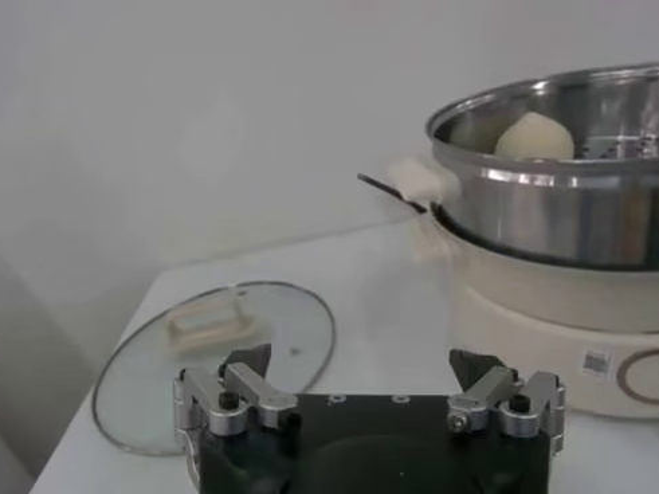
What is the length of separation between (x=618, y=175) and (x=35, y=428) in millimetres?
1068

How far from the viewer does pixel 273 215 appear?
709mm

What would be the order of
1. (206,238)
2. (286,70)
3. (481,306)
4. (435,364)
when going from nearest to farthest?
(481,306), (435,364), (286,70), (206,238)

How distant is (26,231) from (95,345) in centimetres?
23.4

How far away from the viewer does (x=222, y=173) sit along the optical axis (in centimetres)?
67.3

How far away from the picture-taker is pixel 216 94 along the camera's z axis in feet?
2.038

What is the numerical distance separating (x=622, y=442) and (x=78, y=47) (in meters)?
0.735

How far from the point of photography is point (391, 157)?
2.213 ft

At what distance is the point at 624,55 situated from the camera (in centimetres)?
62.3

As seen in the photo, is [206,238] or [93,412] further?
[206,238]

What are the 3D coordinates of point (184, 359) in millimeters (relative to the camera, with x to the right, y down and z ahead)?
(-166, 128, 507)

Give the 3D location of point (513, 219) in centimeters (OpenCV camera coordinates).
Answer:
(12.7, -1.9, 30.2)

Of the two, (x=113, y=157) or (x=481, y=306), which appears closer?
(x=481, y=306)

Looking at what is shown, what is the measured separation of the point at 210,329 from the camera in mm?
496

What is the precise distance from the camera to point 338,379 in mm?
442

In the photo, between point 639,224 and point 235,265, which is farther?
point 235,265

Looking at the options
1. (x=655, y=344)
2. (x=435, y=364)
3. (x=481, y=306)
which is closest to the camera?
(x=655, y=344)

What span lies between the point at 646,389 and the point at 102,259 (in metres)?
0.733

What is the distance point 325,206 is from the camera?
706 millimetres

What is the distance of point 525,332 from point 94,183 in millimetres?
625

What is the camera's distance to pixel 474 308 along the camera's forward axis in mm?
380

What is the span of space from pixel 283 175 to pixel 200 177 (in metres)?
0.126

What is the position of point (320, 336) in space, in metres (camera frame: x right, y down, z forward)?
(-0.010, 0.101, 0.500)
